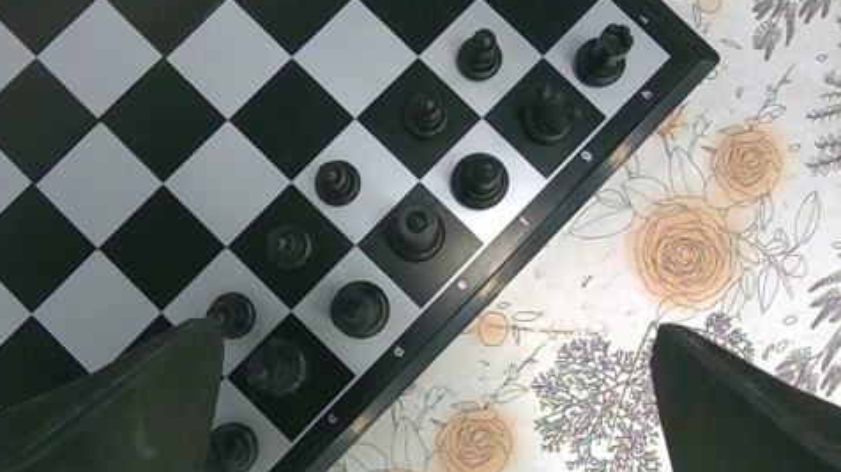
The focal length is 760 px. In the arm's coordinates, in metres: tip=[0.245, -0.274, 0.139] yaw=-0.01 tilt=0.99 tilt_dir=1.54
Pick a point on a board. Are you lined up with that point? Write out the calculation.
Board: pixel (211, 13)
Spot straight below the gripper: (431, 335)
Error right in the image ≈ -0.079 m
Error up in the image ≈ 0.112 m
Image right, in the arm's axes = (cos(yaw), sin(yaw)) = (cos(-0.01), sin(-0.01)) = (1.000, -0.010)
Image up, in the arm's axes = (-sin(yaw), cos(yaw)) = (0.010, 1.000)
Move = error right × image right + error up × image up = -0.079 × (1.000, -0.010) + 0.112 × (0.010, 1.000) = (-0.078, 0.113) m
New position = tip + move = (0.245, -0.274) + (-0.078, 0.113) = (0.167, -0.161) m
Distance to move = √((-0.078)² + 0.113²) = 0.137 m
Lined up (within 0.02 m)? 0.137 ≥ 0.02, so no
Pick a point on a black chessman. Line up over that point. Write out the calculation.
Black chessman: pixel (599, 55)
Spot straight below the gripper: (431, 335)
Error right in the image ≈ 0.056 m
Error up in the image ≈ 0.094 m
Image right, in the arm's axes = (cos(yaw), sin(yaw)) = (cos(-0.01), sin(-0.01)) = (1.000, -0.010)
Image up, in the arm's axes = (-sin(yaw), cos(yaw)) = (0.010, 1.000)
Move = error right × image right + error up × image up = 0.056 × (1.000, -0.010) + 0.094 × (0.010, 1.000) = (0.057, 0.093) m
New position = tip + move = (0.245, -0.274) + (0.057, 0.093) = (0.302, -0.181) m
Distance to move = √(0.057² + 0.093²) = 0.109 m
Already lined up (within 0.02 m)? 0.109 ≥ 0.02, so no
